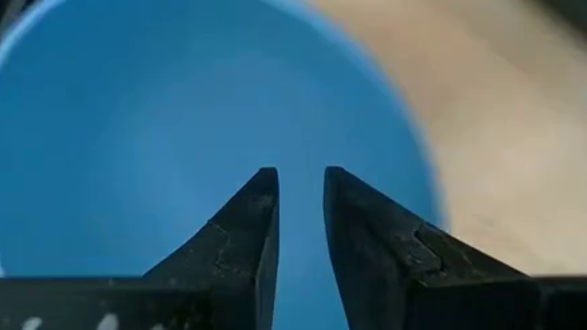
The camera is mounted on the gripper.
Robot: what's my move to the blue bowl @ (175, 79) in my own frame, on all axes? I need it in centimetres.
left 4.4 centimeters, up 1.1 centimeters and forward 6.8 centimeters

